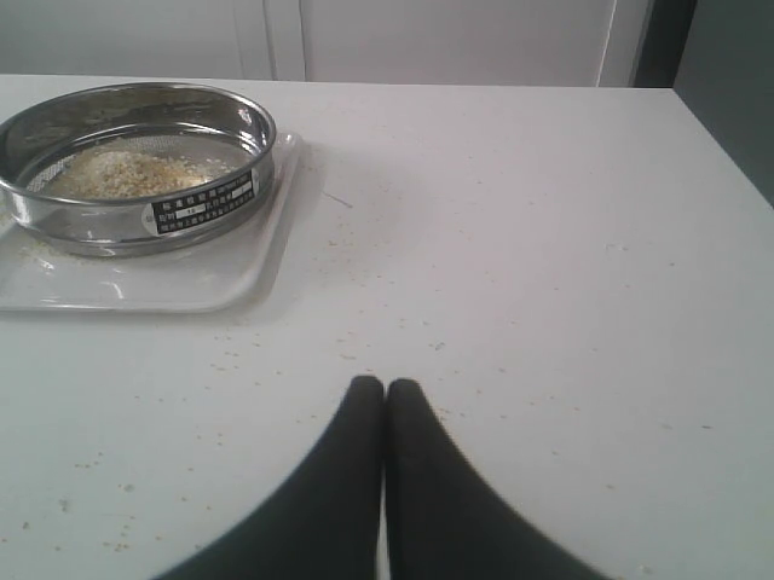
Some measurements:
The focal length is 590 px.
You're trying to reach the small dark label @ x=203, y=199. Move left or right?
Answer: Left!
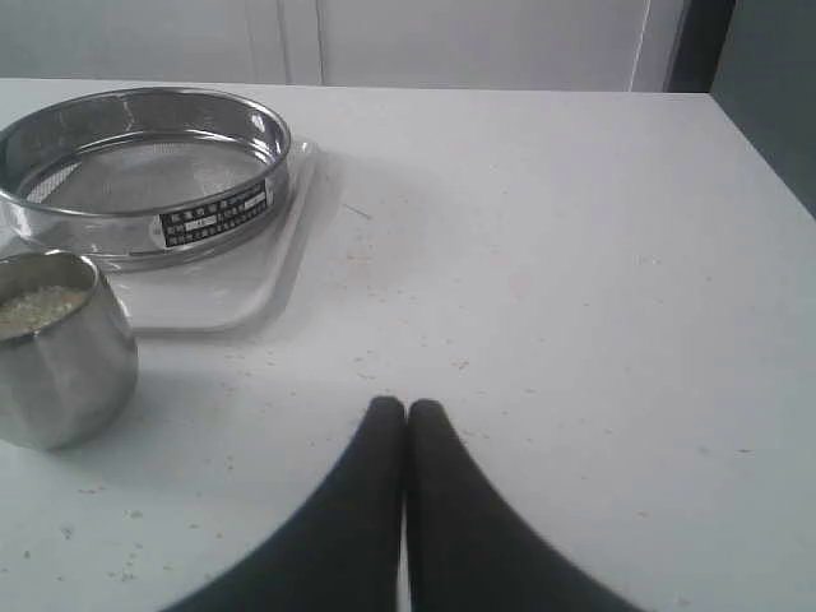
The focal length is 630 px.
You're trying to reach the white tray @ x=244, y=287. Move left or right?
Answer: Left!
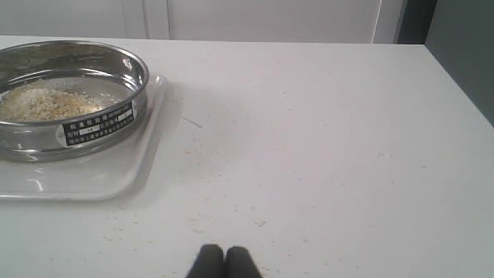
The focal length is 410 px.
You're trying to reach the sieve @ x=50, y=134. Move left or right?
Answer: Left!
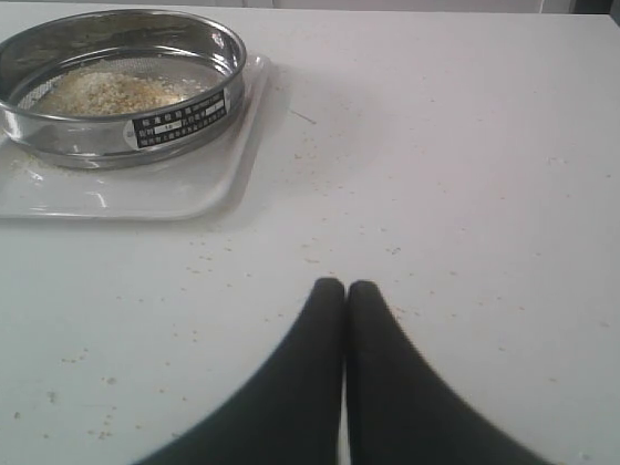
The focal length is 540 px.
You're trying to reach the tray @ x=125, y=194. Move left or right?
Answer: Left!
